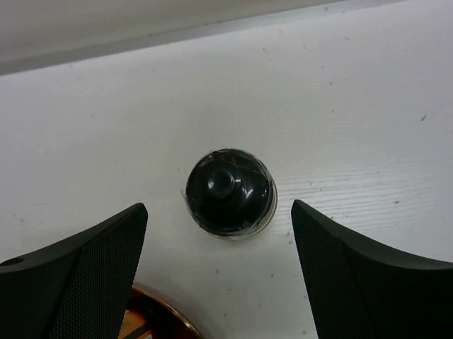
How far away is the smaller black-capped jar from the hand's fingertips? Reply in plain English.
Distance from the fingertips to the smaller black-capped jar: 1.3 cm.
